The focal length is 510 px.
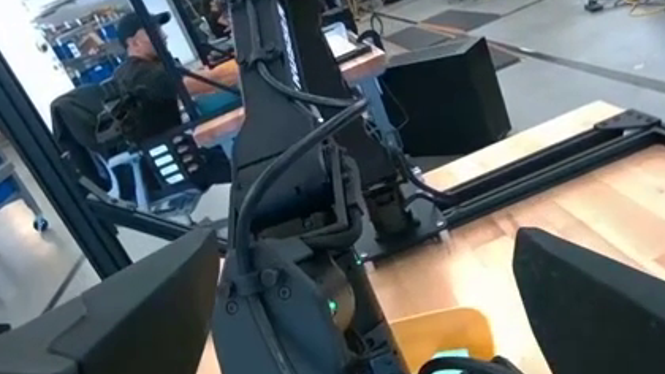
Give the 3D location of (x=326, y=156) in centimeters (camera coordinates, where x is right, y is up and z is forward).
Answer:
(-0.3, 1.7, 27.2)

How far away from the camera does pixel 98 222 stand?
2.095 feet

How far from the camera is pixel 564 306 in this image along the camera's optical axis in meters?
0.09

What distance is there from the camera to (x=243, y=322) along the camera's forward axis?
0.23m

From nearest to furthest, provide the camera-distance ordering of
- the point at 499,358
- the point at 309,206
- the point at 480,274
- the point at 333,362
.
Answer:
1. the point at 333,362
2. the point at 309,206
3. the point at 499,358
4. the point at 480,274

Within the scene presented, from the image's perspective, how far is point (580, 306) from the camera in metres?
0.09

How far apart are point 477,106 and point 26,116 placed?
2.18m

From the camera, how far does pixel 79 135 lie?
192.3 cm

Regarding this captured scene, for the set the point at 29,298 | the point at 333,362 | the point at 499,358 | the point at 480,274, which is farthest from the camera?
the point at 29,298

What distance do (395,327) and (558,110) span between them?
260.9 centimetres

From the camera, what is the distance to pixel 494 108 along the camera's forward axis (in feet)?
8.37

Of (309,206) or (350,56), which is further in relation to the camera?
(350,56)

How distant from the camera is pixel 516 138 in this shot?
824 mm

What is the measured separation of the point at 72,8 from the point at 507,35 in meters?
3.79

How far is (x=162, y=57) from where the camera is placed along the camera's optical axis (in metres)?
1.96

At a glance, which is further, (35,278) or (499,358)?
(35,278)

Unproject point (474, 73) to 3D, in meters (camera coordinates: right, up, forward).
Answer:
(0.678, 0.544, 2.418)

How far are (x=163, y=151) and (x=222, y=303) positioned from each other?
181.5cm

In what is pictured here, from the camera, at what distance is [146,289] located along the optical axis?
0.243 ft

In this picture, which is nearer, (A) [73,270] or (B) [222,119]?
(B) [222,119]

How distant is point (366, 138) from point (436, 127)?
2.08 metres

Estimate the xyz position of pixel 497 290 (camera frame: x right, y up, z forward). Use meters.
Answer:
(0.177, -0.110, 0.554)

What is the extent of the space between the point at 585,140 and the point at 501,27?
4.33 m
